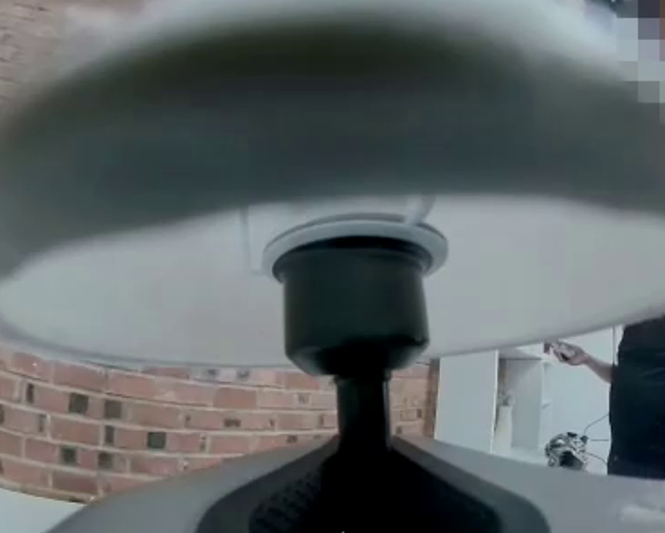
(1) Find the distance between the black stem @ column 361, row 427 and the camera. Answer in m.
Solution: 0.083
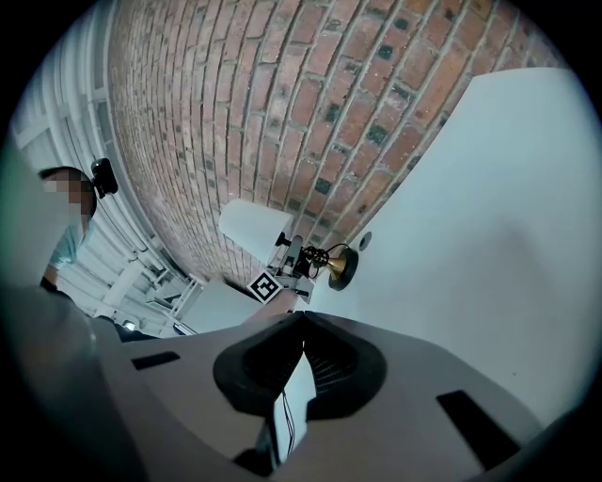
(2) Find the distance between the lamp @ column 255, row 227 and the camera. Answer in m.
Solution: 0.334
